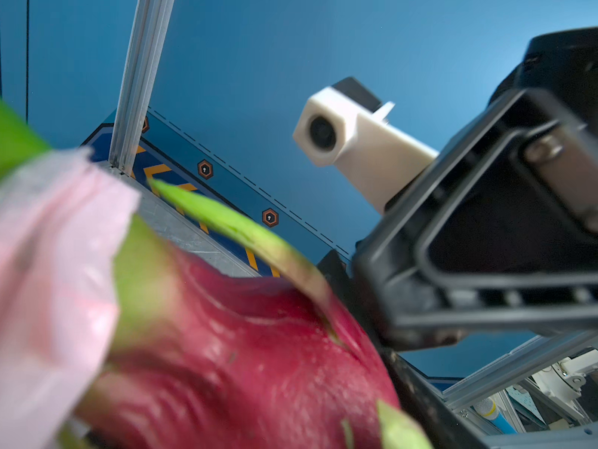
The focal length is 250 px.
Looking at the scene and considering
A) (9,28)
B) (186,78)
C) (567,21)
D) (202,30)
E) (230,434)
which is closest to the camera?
(230,434)

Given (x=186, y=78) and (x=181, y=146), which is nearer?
(x=186, y=78)

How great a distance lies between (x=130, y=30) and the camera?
1.600 feet

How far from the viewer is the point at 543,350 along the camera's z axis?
0.568 m

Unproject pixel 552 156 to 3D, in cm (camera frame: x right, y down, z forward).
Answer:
(6.8, -1.7, 7.3)

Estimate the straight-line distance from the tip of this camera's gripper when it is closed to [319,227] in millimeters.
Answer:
504

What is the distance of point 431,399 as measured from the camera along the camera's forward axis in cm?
7.3

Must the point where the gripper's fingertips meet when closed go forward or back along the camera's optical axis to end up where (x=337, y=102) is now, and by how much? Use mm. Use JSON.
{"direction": "forward", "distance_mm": 48}

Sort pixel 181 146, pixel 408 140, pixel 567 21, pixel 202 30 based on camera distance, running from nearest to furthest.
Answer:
pixel 408 140 → pixel 567 21 → pixel 202 30 → pixel 181 146

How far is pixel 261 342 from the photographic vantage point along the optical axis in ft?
0.208

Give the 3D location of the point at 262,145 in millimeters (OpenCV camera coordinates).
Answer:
(-85, -165, 553)

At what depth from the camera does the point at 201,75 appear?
0.526 metres

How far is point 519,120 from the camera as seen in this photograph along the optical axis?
0.255ft

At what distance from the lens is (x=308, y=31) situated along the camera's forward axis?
1.492 feet

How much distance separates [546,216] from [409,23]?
47.7 cm

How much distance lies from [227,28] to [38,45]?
0.312 m

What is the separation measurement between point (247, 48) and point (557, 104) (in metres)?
0.533

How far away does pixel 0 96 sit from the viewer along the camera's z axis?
358 millimetres

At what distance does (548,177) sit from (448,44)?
18.39 inches

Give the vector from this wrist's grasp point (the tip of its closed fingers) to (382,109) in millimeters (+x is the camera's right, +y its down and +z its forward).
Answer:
(57, -113, 57)

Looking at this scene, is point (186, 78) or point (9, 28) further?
point (186, 78)

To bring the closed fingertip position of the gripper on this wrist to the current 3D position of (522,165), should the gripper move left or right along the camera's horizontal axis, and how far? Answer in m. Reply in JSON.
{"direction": "right", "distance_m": 0.071}

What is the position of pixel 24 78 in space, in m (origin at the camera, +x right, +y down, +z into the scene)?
(-0.449, -0.223, 0.373)

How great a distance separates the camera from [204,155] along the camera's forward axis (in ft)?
1.949

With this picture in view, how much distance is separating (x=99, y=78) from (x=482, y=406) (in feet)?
3.811

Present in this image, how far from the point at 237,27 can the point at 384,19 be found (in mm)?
271

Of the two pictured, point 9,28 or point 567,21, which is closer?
point 9,28
